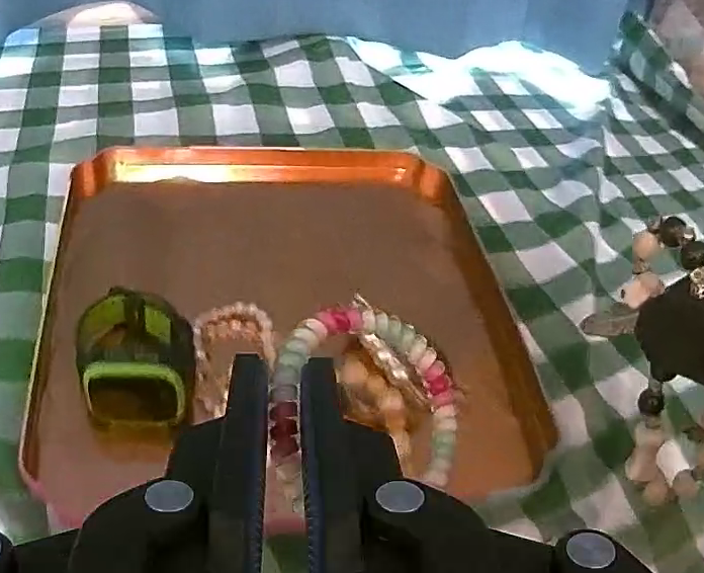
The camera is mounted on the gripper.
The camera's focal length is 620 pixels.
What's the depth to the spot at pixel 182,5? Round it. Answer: I'd say 0.47m.
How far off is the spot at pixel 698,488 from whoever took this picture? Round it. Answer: The spot at pixel 698,488 sits about 0.29m away.
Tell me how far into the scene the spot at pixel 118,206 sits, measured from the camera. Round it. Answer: That's 0.37m.
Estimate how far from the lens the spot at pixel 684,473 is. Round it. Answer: 0.30m or so.
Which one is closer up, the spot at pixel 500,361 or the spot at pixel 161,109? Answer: It looks like the spot at pixel 500,361 is nearer.
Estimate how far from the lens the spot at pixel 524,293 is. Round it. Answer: Close to 0.38m.
